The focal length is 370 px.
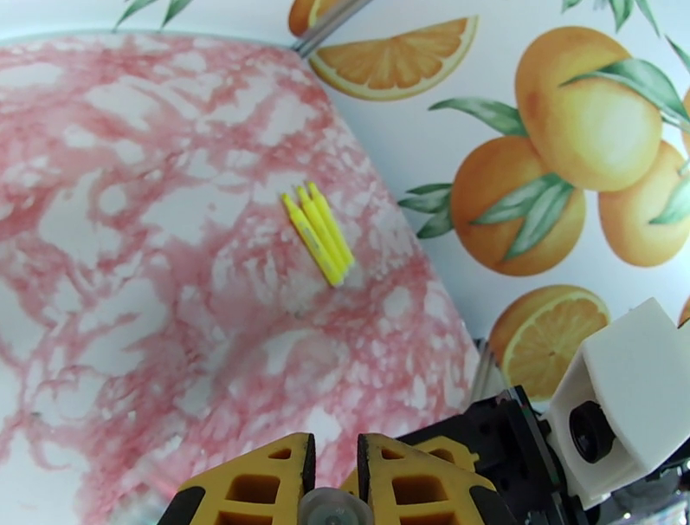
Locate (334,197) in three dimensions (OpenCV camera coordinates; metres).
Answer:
(-0.014, -0.090, 0.502)

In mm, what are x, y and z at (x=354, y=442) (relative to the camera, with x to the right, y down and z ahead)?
(10, 184, 345)

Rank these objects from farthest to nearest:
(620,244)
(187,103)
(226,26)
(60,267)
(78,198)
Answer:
1. (620,244)
2. (226,26)
3. (187,103)
4. (78,198)
5. (60,267)

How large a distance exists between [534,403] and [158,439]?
0.81 metres

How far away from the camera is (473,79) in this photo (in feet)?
1.84

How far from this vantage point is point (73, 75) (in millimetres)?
243

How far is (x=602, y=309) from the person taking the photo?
591 mm

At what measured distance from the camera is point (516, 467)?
115mm

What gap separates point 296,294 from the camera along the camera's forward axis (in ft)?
1.23

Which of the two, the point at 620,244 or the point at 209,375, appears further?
the point at 620,244

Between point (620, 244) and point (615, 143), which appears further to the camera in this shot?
point (620, 244)

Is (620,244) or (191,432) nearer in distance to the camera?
(191,432)

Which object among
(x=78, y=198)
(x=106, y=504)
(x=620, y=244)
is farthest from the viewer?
(x=620, y=244)

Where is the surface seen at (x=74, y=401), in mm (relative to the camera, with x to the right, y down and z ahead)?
(-175, 89, 172)

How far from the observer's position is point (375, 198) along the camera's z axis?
1.949ft

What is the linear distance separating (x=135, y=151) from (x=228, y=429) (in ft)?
0.84

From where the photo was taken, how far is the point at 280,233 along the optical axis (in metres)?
0.39

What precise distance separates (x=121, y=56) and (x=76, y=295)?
280 millimetres

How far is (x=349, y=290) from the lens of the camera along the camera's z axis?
0.44 metres

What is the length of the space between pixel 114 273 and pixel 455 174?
586 mm

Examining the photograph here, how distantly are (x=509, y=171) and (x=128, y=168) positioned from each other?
590mm

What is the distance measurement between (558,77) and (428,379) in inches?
21.51

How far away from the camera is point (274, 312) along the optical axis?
342 mm
